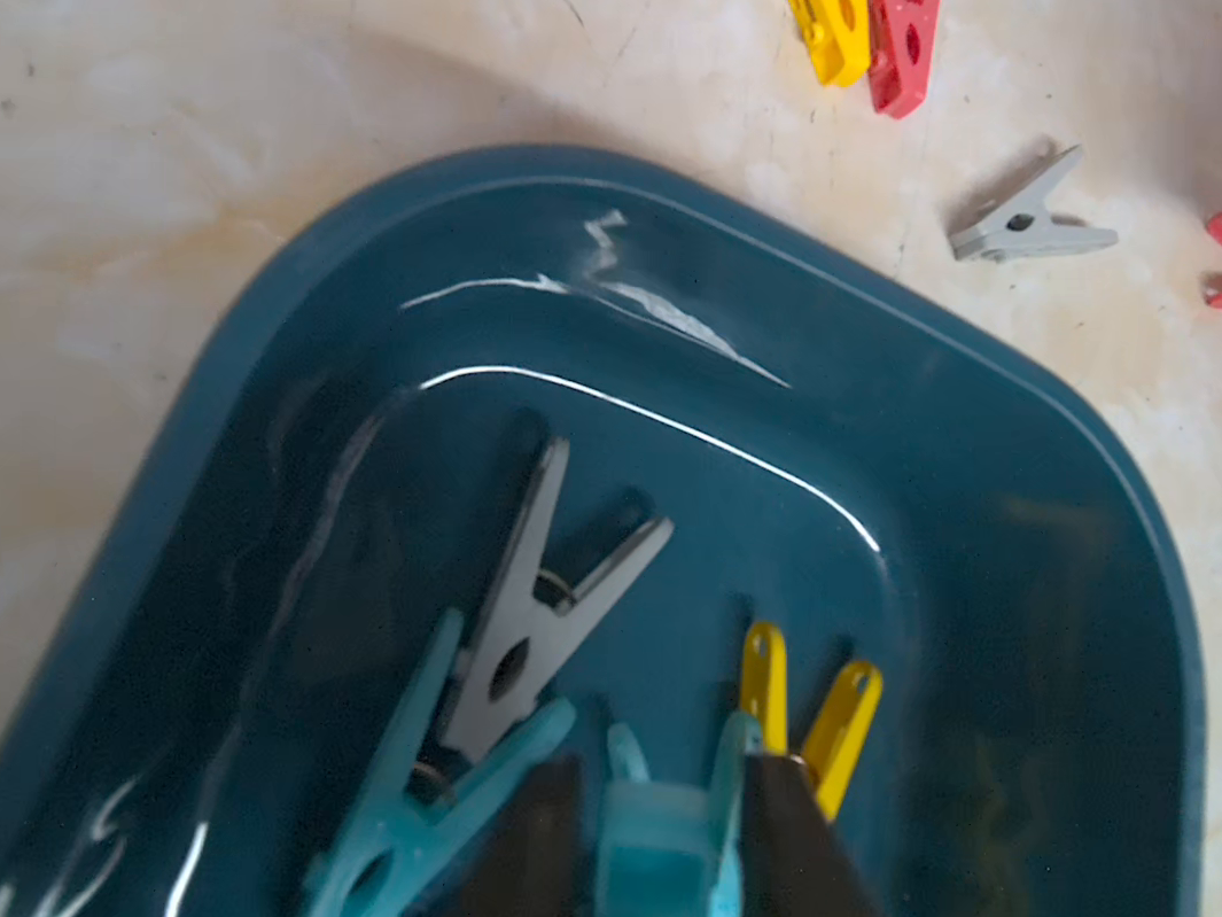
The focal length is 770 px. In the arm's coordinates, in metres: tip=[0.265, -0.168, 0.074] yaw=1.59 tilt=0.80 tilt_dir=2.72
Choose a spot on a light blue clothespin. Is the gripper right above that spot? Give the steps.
Light blue clothespin: pixel (662, 872)
Where the gripper would land: (656, 799)
Error right in the picture ≈ -0.005 m
Error up in the picture ≈ -0.003 m
Picture right, in the arm's axes = (cos(yaw), sin(yaw)) = (cos(1.59), sin(1.59)) = (-0.019, 1.000)
Picture up, in the arm's axes = (-sin(yaw), cos(yaw)) = (-1.000, -0.019)
Move = error right × picture right + error up × picture up = -0.005 × (-0.019, 1.000) + (-0.003) × (-1.000, -0.019) = (0.003, -0.005) m
Target = tip + move = (0.265, -0.168) + (0.003, -0.005) = (0.268, -0.173) m
Distance to move = √(0.003² + (-0.005)²) = 0.006 m
Lined up (within 0.02 m)? 0.006 < 0.02, so yes
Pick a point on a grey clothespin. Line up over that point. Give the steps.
Grey clothespin: pixel (544, 612)
Where the gripper would land: (656, 799)
Error right in the picture ≈ -0.001 m
Error up in the picture ≈ 0.018 m
Picture right, in the arm's axes = (cos(yaw), sin(yaw)) = (cos(1.59), sin(1.59)) = (-0.019, 1.000)
Picture up, in the arm's axes = (-sin(yaw), cos(yaw)) = (-1.000, -0.019)
Move = error right × picture right + error up × picture up = -0.001 × (-0.019, 1.000) + 0.018 × (-1.000, -0.019) = (-0.018, -0.001) m
Target = tip + move = (0.265, -0.168) + (-0.018, -0.001) = (0.247, -0.169) m
Distance to move = √((-0.018)² + (-0.001)²) = 0.018 m
Lined up already (within 0.02 m)? 0.018 < 0.02, so yes
